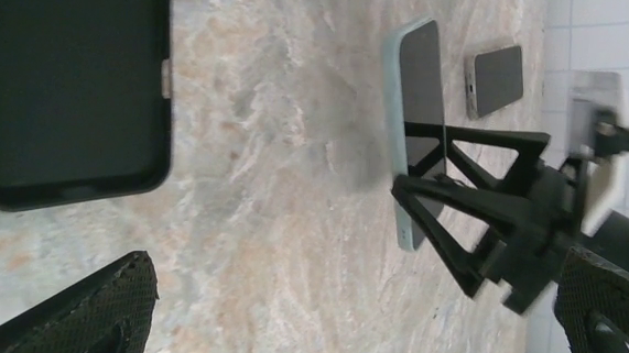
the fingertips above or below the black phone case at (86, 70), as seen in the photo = below
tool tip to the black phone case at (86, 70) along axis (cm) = 10
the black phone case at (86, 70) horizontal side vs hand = left
